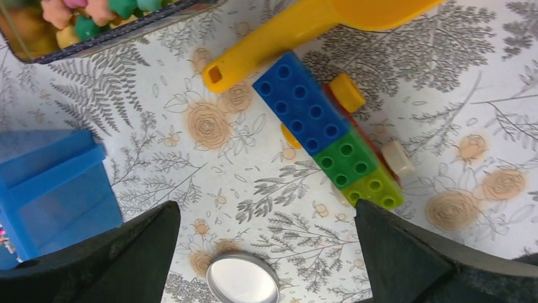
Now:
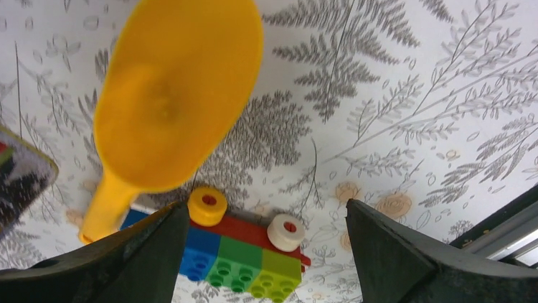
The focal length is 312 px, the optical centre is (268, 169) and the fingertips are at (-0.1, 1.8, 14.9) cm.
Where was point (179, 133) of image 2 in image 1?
out of view
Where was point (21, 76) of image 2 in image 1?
out of view
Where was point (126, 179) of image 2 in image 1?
[333, 3]
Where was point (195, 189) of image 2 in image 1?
[344, 73]
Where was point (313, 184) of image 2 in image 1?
[447, 124]
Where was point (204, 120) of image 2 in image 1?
out of view
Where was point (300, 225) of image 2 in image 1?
[411, 161]
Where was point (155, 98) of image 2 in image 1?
out of view
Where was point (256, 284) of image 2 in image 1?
[364, 181]
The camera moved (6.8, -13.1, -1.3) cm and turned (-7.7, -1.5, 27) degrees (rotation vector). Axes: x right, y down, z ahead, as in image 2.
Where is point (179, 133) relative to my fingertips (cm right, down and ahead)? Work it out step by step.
In image 1: out of view, so can't triangulate
Estimated depth: about 16.0 cm
Right of the camera = (x - centre x) * depth / focal length = (179 - 268) * 16.0 / 312 = -4.6 cm
Down from the camera = (y - centre y) * depth / focal length = (133 - 169) * 16.0 / 312 = -1.8 cm
From the fingertips = (right, down, depth) - fingertips = (-4.6, -1.8, 16.0) - (-0.1, 1.8, 14.9) = (-4.5, -3.6, 1.1) cm
Between the fingers? no
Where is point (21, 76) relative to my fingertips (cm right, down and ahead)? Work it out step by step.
In image 1: out of view, so can't triangulate
Estimated depth: about 18.3 cm
Right of the camera: about -14.7 cm
Down from the camera: about -5.5 cm
From the fingertips = (right, down, depth) - fingertips = (-14.7, -5.5, 18.3) - (-0.1, 1.8, 14.9) = (-14.6, -7.3, 3.4) cm
Between the fingers? no
